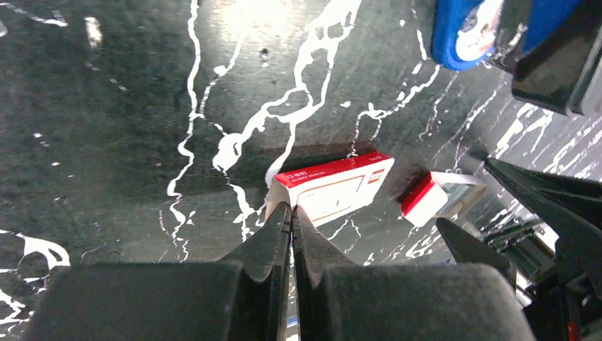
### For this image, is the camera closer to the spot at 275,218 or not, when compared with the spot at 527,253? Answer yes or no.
yes

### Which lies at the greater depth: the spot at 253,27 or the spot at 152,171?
the spot at 152,171

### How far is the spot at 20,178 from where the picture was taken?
about 0.103m

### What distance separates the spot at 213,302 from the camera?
about 0.032m

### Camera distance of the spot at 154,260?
about 0.163m

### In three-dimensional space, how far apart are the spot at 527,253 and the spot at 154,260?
about 0.540m

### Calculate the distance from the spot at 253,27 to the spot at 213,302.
about 0.091m

